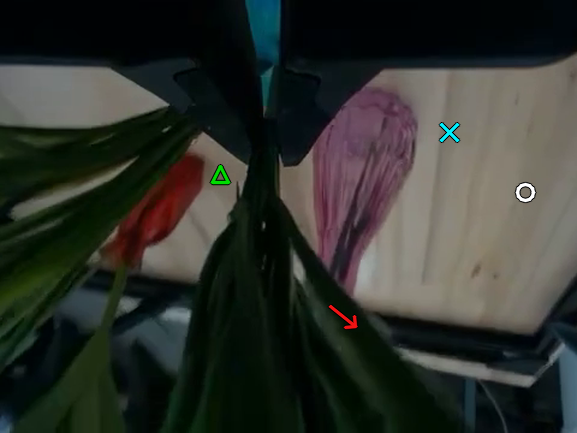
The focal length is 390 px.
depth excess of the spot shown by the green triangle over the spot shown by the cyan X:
10.9 cm
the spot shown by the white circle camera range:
29.1 cm
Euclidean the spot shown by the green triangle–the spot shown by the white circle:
26.2 cm
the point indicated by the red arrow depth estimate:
7.6 cm
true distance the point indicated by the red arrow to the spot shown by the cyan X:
23.1 cm
